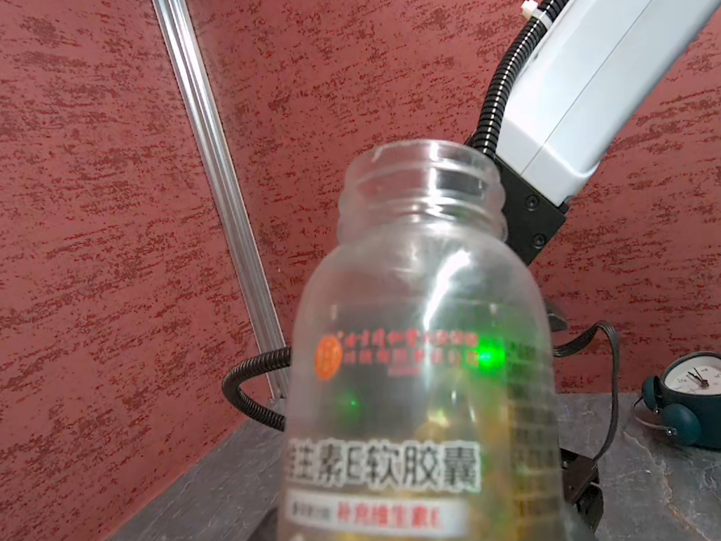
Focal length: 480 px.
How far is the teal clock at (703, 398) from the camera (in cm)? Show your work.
True size ≈ 9.4 cm
Edge pixels: (703, 352), (703, 447)
Apparent size = 447 − 352 = 95 px
Depth = focal length × true size / apparent size = 480 × 9.4 / 95 = 47.5 cm
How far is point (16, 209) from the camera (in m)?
0.532
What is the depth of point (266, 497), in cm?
55.5
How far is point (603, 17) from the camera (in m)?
0.209
